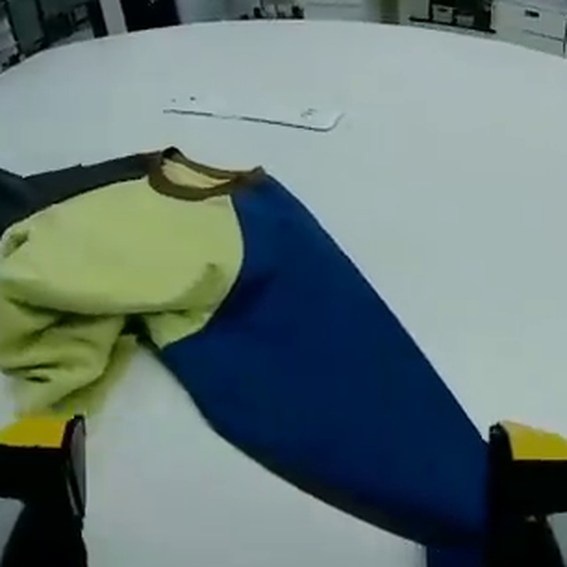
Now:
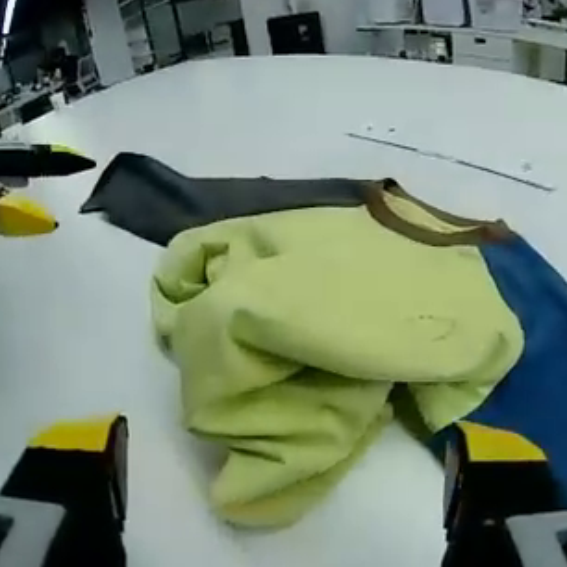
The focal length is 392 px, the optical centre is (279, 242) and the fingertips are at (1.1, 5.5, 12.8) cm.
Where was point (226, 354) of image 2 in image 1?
[3, 311]
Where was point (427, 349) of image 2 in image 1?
[150, 286]
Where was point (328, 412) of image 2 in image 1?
[80, 343]
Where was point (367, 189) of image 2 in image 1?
[153, 160]
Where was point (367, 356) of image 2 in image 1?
[99, 297]
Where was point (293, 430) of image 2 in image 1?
[57, 359]
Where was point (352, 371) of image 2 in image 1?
[88, 309]
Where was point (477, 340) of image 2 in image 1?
[192, 272]
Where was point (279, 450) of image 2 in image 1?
[49, 373]
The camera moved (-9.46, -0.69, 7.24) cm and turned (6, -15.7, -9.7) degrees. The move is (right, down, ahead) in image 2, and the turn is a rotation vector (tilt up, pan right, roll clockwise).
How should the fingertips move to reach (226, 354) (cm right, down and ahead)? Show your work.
In image 1: (3, 311)
Lens distortion: too large to triangulate
Estimated depth ≈ 15.8 cm
Right of the camera ≈ -2.2 cm
Down from the camera ≈ 4.7 cm
From the fingertips = (right, down, depth) − fingertips = (-2.2, 4.7, 15.8) − (1.1, 5.5, 12.8) = (-3.3, -0.8, 3.0) cm
Between the fingers? no
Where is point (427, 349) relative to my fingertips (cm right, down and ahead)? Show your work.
In image 1: (150, 286)
Lens distortion: too large to triangulate
Estimated depth ≈ 18.0 cm
Right of the camera ≈ 7.4 cm
Down from the camera ≈ 5.3 cm
From the fingertips = (right, down, depth) − fingertips = (7.4, 5.3, 18.0) − (1.1, 5.5, 12.8) = (6.3, -0.2, 5.2) cm
Between the fingers? no
